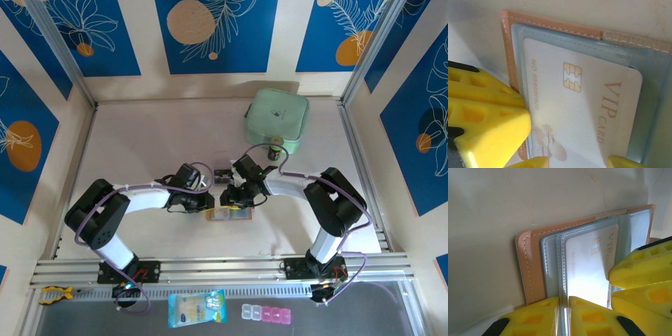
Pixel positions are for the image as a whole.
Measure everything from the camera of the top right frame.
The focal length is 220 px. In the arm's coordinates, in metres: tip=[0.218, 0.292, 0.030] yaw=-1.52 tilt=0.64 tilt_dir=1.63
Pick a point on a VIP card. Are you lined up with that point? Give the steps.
VIP card: at (582, 106)
Spot straight below the gripper: (591, 154)
Offset right in the picture ≈ -0.006 m
Offset up in the picture ≈ 0.024 m
Picture right, in the arm's axes = (cos(yaw), sin(yaw)) = (cos(-1.52), sin(-1.52)) = (0.051, -0.999)
Picture up, in the arm's axes = (-sin(yaw), cos(yaw)) = (0.999, 0.051)
Move = offset right · picture right + offset up · picture up = -0.006 · (0.051, -0.999) + 0.024 · (0.999, 0.051) = (0.024, 0.007) m
New position = tip + move = (0.218, 0.292) + (0.024, 0.007) = (0.242, 0.299) m
Length of the move = √(0.024² + 0.007²) = 0.025 m
Lined up (within 0.02 m)? 0.025 ≥ 0.02, so no
